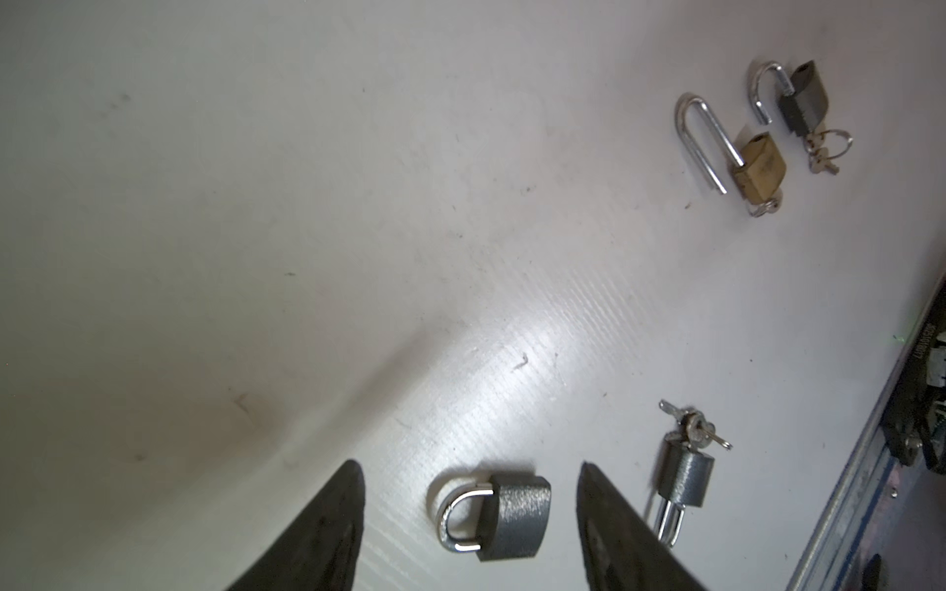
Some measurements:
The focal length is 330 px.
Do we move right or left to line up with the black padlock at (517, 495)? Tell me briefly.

I'm going with right.

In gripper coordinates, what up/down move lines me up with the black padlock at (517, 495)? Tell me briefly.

Move the gripper 4.6 cm down.

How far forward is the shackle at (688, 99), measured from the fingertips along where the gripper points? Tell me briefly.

Approximately 14.0 cm.

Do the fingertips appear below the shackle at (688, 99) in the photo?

Yes.

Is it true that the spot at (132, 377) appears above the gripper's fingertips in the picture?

Yes.

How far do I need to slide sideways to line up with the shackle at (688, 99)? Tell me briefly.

Close to 11.9 cm right.

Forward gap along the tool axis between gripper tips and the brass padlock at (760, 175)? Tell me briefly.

Roughly 13.8 cm ahead of the tips.

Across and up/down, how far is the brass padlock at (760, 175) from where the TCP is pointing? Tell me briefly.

You'd go 17.1 cm right and 6.0 cm up.

